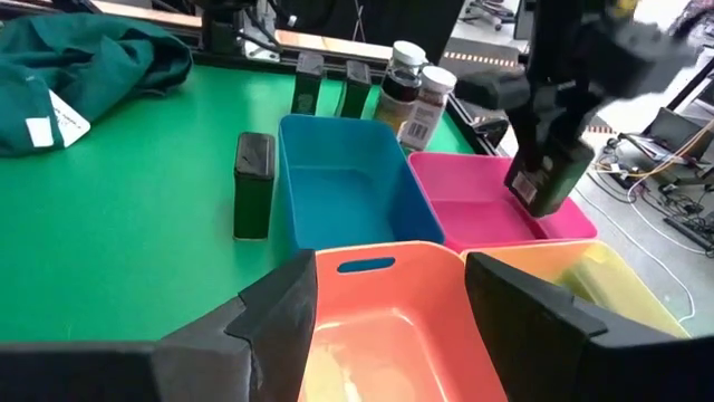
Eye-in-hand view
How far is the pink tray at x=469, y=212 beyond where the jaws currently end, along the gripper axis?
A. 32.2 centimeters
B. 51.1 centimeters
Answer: A
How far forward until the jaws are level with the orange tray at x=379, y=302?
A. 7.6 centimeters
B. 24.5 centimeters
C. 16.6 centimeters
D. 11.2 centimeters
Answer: C
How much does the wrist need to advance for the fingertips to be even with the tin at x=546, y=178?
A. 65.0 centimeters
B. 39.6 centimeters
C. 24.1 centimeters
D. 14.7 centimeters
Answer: C
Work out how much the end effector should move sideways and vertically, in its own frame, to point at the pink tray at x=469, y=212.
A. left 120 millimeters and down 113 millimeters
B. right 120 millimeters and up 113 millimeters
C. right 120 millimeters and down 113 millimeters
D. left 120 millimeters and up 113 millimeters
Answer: C
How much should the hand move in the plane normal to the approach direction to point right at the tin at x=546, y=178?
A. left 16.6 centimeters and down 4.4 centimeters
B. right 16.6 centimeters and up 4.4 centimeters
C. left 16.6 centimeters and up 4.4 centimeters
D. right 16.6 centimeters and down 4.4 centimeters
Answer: D
